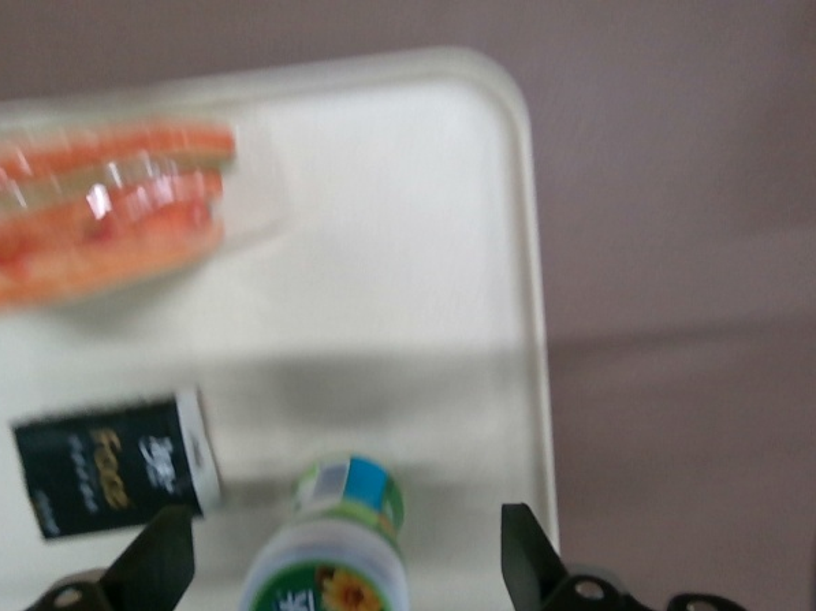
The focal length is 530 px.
Left/right offset of the tray at pixel <459, 248> with respect to the end effector in millimetres?
Probably 42 mm right.
Which is closer to the gripper's fingertips, the green gum at pixel <328, 599> or the black packet at pixel <112, 461>?
Closer one's the green gum.
fingertips to the tray at pixel <459, 248>, forward component along the tool axis only in millimetres?
Roughly 83 mm ahead of the tips.
To get the tray at pixel <459, 248> straight ahead of the gripper, up or down in its camera view?
Up, in the image.
